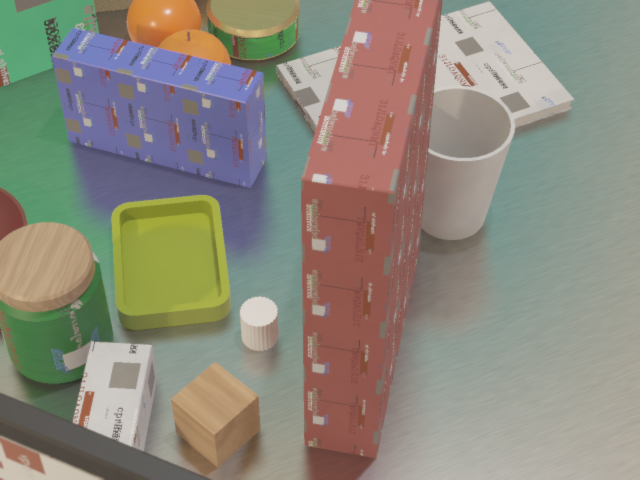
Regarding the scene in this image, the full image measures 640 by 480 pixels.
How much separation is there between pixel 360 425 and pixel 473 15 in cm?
48.0

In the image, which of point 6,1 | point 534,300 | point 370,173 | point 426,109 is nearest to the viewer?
point 370,173

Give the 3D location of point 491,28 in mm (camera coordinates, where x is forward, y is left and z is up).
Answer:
(1168, -158, 194)

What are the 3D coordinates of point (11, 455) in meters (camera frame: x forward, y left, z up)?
(0.352, 0.085, -0.060)

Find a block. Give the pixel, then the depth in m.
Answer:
[216, 414], 0.855 m

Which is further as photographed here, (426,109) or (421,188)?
(421,188)

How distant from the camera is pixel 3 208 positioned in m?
1.004

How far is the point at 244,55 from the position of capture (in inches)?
45.11

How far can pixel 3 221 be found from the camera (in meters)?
1.005

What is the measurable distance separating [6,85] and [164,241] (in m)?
0.243

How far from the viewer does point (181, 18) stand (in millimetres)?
1116

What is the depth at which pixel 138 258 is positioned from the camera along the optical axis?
0.997m

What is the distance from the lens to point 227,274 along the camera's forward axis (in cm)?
96.7

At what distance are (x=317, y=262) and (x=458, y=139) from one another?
0.314 meters

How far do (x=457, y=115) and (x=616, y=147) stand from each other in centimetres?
16.9

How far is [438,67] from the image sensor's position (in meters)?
1.132

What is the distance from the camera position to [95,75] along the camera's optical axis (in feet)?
3.321

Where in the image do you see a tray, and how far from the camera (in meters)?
(170, 262), 0.994 meters

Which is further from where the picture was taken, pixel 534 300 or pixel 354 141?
pixel 534 300
